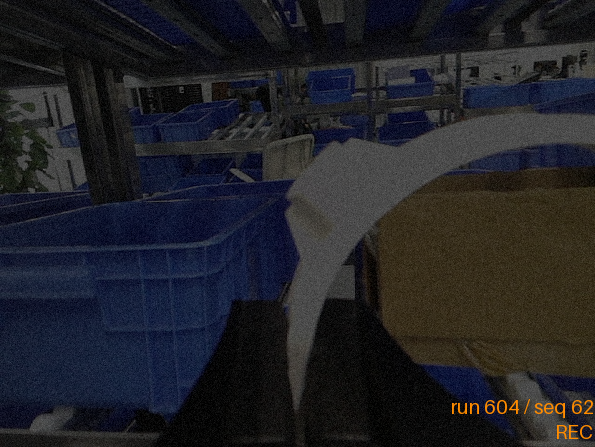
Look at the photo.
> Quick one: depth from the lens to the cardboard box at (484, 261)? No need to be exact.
Approx. 46 cm
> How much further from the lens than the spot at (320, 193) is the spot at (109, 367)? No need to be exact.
Approx. 32 cm
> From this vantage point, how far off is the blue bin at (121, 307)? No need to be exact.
Approx. 41 cm
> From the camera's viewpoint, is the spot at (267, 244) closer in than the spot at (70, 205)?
Yes
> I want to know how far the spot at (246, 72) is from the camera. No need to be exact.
Approx. 105 cm
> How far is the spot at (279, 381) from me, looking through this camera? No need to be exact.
Approx. 8 cm
